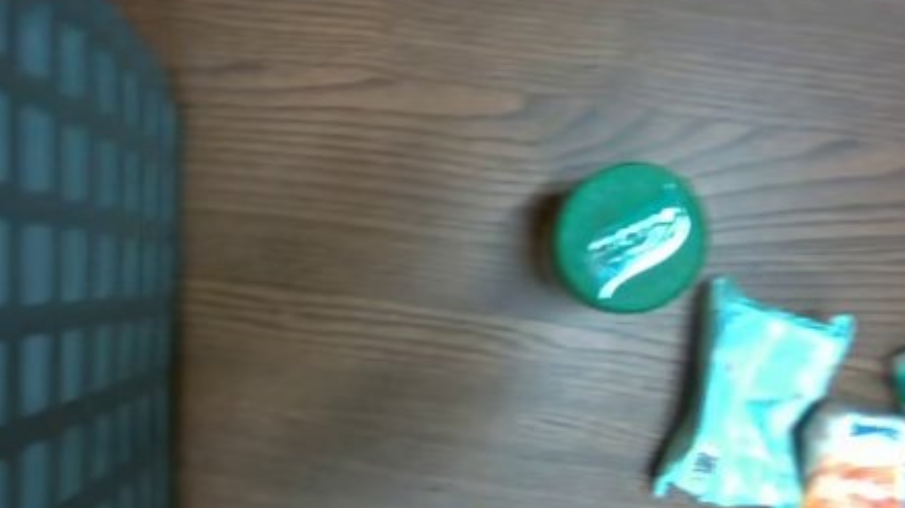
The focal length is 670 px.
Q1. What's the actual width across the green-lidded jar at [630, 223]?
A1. I'd put it at 6.5 cm.

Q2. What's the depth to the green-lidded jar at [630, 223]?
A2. Its depth is about 28.2 cm.

